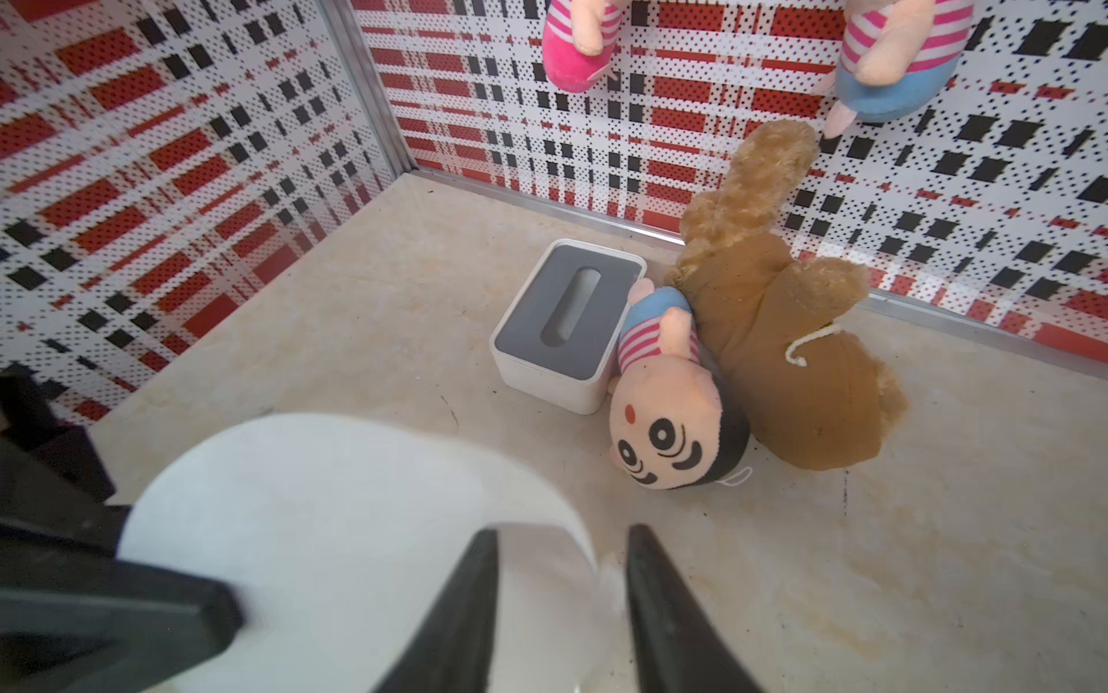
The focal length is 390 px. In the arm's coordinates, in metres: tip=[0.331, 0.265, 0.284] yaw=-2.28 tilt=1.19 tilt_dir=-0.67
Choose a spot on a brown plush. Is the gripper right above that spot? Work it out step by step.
Brown plush: pixel (796, 360)
Spot straight below the gripper: (590, 662)
Error right in the image ~ 0.179 m
Error up in the image ~ 0.175 m
Image right, in the arm's axes = (cos(yaw), sin(yaw)) = (cos(-2.28), sin(-2.28)) = (-0.651, -0.759)
Image up, in the arm's axes = (-sin(yaw), cos(yaw)) = (0.759, -0.651)
Move = error right * image right + error up * image up = 0.179 * (-0.651, -0.759) + 0.175 * (0.759, -0.651) = (0.016, -0.250) m
Target = tip + move = (0.331, 0.265) + (0.016, -0.250) = (0.347, 0.015) m
Length of the move = sqrt(0.016**2 + (-0.250)**2) = 0.251 m
Lined up (within 0.02 m)? 0.251 >= 0.02, so no
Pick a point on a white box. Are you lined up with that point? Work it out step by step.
White box: pixel (571, 323)
Spot straight below the gripper: (590, 662)
Error right in the image ~ -0.006 m
Error up in the image ~ 0.266 m
Image right, in the arm's axes = (cos(yaw), sin(yaw)) = (cos(-2.28), sin(-2.28)) = (-0.651, -0.759)
Image up, in the arm's axes = (-sin(yaw), cos(yaw)) = (0.759, -0.651)
Move = error right * image right + error up * image up = -0.006 * (-0.651, -0.759) + 0.266 * (0.759, -0.651) = (0.206, -0.169) m
Target = tip + move = (0.331, 0.265) + (0.206, -0.169) = (0.537, 0.096) m
Length of the move = sqrt(0.206**2 + (-0.169)**2) = 0.266 m
Lined up (within 0.02 m)? 0.266 >= 0.02, so no
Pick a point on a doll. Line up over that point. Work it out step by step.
Doll: pixel (665, 431)
Spot straight below the gripper: (590, 662)
Error right in the image ~ 0.067 m
Error up in the image ~ 0.125 m
Image right, in the arm's axes = (cos(yaw), sin(yaw)) = (cos(-2.28), sin(-2.28)) = (-0.651, -0.759)
Image up, in the arm's axes = (-sin(yaw), cos(yaw)) = (0.759, -0.651)
Move = error right * image right + error up * image up = 0.067 * (-0.651, -0.759) + 0.125 * (0.759, -0.651) = (0.051, -0.132) m
Target = tip + move = (0.331, 0.265) + (0.051, -0.132) = (0.382, 0.133) m
Length of the move = sqrt(0.051**2 + (-0.132)**2) = 0.142 m
Already lined up (within 0.02 m)? 0.142 >= 0.02, so no
